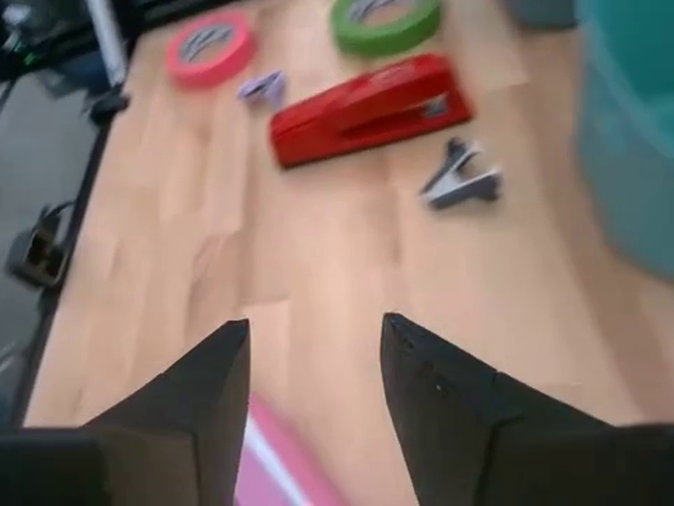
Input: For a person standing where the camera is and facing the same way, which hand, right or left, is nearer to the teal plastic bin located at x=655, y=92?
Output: right
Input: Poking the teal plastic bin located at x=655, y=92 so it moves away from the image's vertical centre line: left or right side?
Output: left
